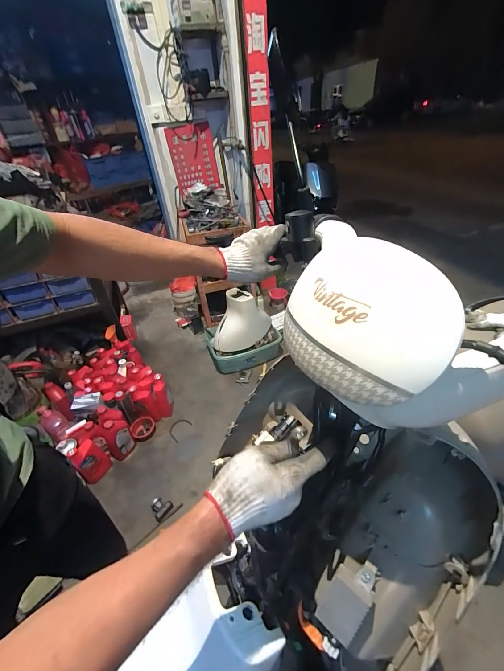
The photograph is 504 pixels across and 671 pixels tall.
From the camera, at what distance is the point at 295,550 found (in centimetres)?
48.6

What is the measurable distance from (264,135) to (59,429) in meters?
2.00

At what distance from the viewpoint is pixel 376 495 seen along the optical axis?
14.93 inches

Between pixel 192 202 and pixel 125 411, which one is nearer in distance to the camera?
pixel 125 411

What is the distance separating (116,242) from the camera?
1.311 feet

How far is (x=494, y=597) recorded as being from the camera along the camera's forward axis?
3.051ft

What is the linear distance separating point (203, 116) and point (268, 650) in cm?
232.3

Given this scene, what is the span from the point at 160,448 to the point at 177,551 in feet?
4.30

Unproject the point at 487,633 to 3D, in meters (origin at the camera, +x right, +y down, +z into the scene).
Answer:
(0.717, 0.908, 0.868)

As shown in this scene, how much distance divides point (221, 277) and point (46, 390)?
1545 millimetres

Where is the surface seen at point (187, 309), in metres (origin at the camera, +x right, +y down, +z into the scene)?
(-0.494, -0.198, 2.170)

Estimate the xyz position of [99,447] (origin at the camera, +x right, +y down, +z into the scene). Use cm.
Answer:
(-71.8, 52.5, 134.1)

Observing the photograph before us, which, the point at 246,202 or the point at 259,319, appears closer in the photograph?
the point at 259,319

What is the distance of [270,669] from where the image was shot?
1.576 feet

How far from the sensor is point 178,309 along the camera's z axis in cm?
235.4

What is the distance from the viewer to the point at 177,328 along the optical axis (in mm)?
2278

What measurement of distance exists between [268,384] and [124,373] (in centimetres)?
131.1

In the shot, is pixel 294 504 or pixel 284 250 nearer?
pixel 294 504

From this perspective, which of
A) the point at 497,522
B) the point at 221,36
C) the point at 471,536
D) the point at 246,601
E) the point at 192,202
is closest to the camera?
the point at 497,522

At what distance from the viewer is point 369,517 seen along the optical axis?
371 millimetres

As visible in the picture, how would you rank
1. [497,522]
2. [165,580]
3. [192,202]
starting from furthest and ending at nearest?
[192,202] → [497,522] → [165,580]

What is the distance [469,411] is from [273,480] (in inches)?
7.66

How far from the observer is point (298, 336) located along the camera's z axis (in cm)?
29.7
